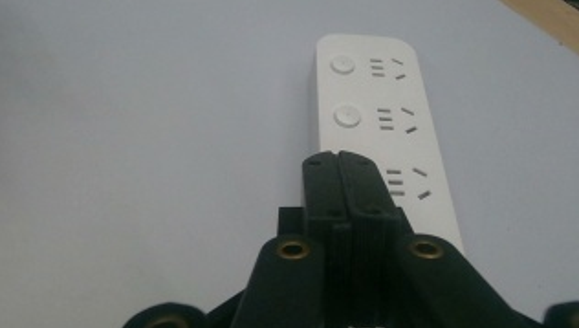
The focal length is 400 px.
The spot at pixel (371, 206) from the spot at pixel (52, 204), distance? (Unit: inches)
7.9 in
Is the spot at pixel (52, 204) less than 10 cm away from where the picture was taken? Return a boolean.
false
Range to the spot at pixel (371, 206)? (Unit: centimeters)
7.7 cm
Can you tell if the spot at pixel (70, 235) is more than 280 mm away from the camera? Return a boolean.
false
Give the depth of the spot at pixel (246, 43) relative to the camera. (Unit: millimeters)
300 mm
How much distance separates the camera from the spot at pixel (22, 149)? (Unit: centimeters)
23.4 cm
